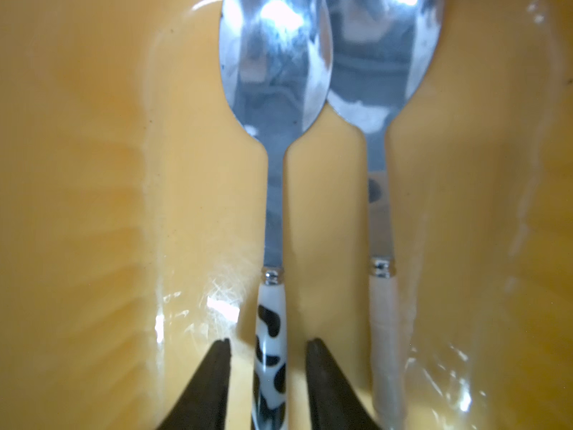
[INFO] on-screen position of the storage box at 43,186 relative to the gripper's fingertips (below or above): Above
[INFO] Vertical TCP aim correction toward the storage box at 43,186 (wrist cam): Up
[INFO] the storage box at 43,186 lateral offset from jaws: 66 mm to the left
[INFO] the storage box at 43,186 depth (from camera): 69 mm
